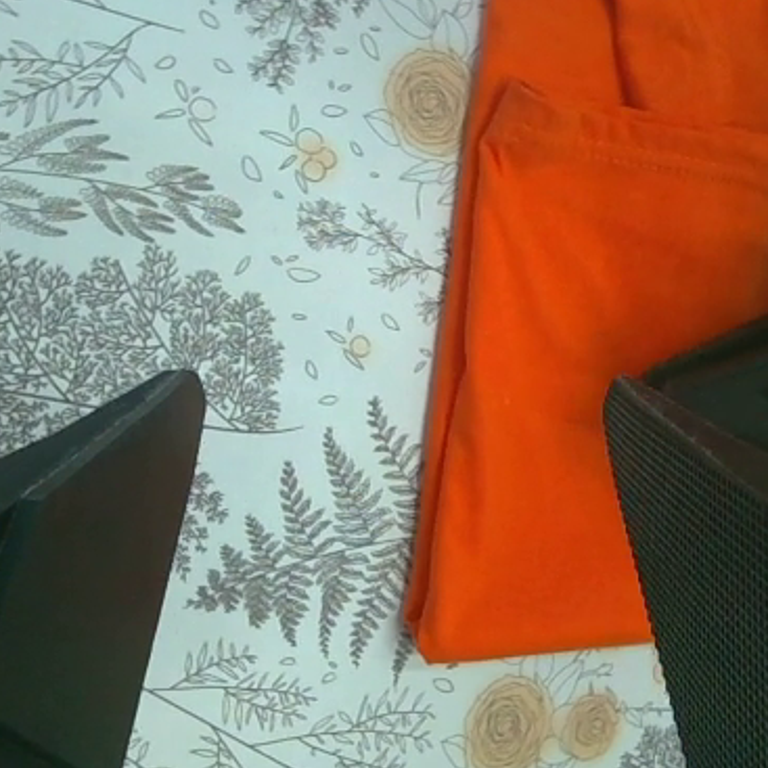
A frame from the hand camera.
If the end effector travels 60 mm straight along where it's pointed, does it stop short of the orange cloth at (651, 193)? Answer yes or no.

yes

